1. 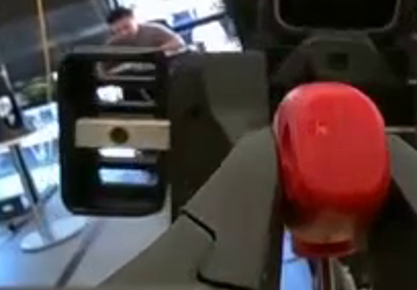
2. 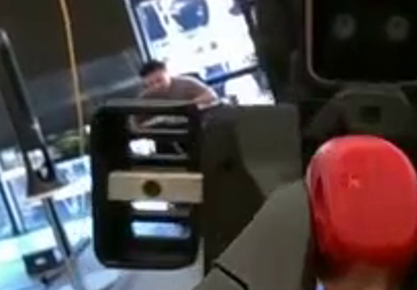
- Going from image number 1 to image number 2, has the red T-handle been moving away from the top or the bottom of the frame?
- The top.
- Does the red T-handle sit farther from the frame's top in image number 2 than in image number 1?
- Yes.
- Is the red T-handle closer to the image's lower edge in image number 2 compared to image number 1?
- Yes.
